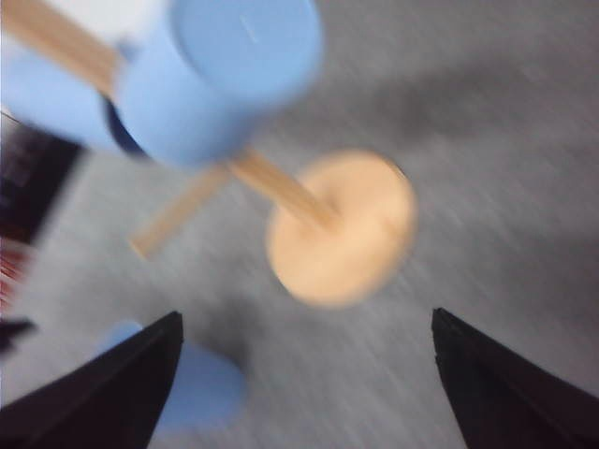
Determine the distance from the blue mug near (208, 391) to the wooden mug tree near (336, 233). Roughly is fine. 167 mm
